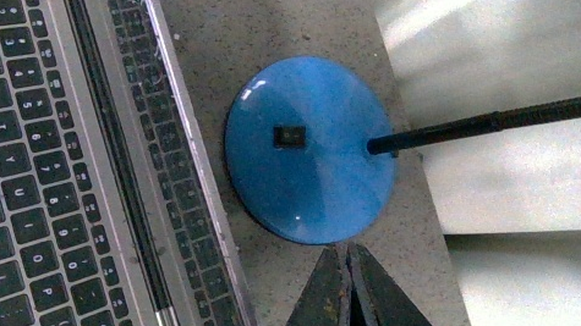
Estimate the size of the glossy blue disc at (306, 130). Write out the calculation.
Real size ≈ 13.7 cm
Edges: (299, 57), (319, 243)
Apparent size = sqrt((319 - 299)^2 + (243 - 57)^2) = 187 px
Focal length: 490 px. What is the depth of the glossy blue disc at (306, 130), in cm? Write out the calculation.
Depth = focal length * real size / apparent size = 490 * 13.7 / 187 = 35.9 cm
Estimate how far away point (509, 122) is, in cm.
25.5
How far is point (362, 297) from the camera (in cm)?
8.3
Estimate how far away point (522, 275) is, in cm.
37.0
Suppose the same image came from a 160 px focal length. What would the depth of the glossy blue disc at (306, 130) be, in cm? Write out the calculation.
Depth = focal length * real size / apparent size = 160 * 13.7 / 187 = 11.7 cm
